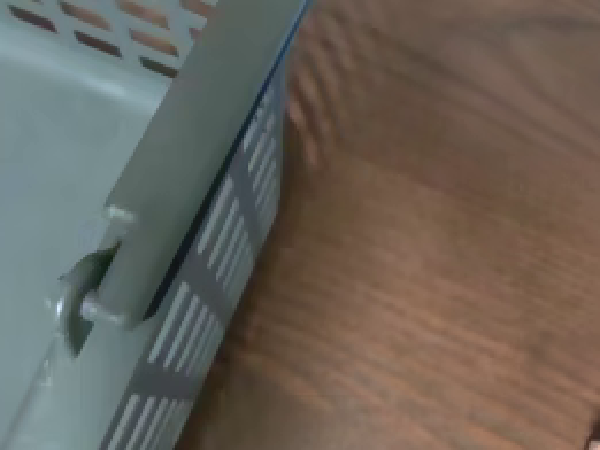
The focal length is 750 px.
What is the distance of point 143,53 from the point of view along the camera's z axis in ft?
1.371

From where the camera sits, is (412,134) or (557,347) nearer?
(557,347)

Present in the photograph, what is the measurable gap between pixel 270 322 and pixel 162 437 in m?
0.116

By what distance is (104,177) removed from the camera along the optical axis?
43.7cm

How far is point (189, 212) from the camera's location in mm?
156

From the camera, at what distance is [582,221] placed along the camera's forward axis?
43.0 cm

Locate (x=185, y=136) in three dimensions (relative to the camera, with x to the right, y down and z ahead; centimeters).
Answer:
(-2.2, -1.7, 16.1)

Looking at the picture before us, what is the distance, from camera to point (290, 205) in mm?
448

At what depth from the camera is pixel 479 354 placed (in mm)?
413

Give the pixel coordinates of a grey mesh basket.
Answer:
(10, 226)

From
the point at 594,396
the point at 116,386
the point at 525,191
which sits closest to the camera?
the point at 116,386

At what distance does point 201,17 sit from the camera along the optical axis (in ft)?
1.213

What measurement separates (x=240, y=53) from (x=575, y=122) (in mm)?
335

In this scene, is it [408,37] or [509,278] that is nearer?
[509,278]

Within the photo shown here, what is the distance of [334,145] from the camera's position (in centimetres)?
45.7

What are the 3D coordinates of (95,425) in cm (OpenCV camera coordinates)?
(-3.9, 3.9, 15.2)

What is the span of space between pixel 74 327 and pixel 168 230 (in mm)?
25

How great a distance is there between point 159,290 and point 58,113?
322mm
